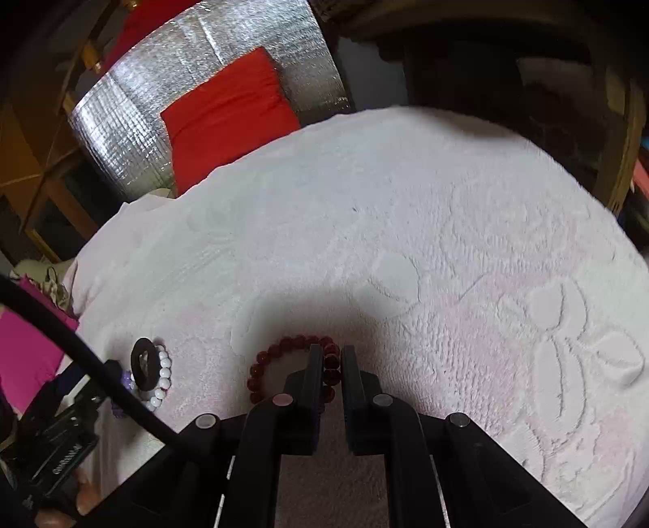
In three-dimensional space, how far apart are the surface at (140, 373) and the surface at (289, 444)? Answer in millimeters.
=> ~194 millimeters
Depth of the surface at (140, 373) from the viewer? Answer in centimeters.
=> ~17.2 centimeters
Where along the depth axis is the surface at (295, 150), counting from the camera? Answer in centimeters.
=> ~37.6 centimeters
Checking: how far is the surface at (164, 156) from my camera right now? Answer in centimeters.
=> ~70.8 centimeters
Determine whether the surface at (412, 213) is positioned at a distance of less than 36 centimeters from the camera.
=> yep
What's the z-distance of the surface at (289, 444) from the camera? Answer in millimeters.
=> ~67 millimeters
